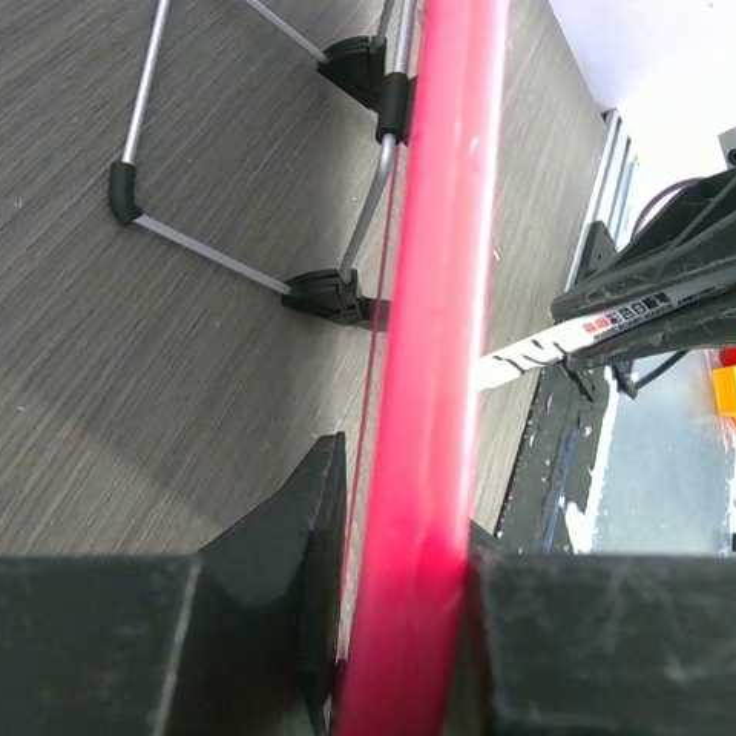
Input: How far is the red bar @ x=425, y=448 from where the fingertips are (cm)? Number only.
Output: 8.6
